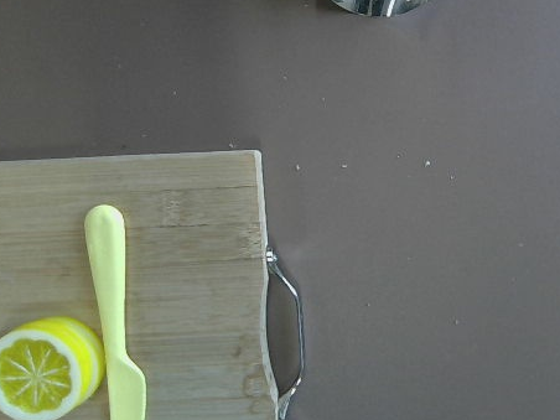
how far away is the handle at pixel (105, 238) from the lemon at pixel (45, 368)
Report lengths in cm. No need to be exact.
8 centimeters.
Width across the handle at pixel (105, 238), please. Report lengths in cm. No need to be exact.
2 centimeters.
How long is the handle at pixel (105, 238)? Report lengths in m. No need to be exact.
0.09 meters.
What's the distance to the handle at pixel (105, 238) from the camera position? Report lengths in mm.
336 millimeters.
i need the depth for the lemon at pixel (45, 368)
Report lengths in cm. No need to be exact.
34 centimeters.
